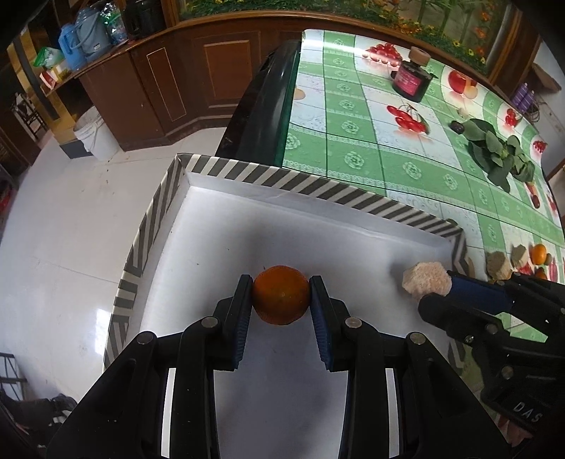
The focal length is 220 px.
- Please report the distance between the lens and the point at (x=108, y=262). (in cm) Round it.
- 89 cm
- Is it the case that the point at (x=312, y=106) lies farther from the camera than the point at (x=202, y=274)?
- yes
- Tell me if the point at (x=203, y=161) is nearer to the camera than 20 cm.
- yes
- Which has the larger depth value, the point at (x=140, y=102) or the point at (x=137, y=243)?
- the point at (x=140, y=102)
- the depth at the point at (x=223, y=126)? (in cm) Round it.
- 125 cm
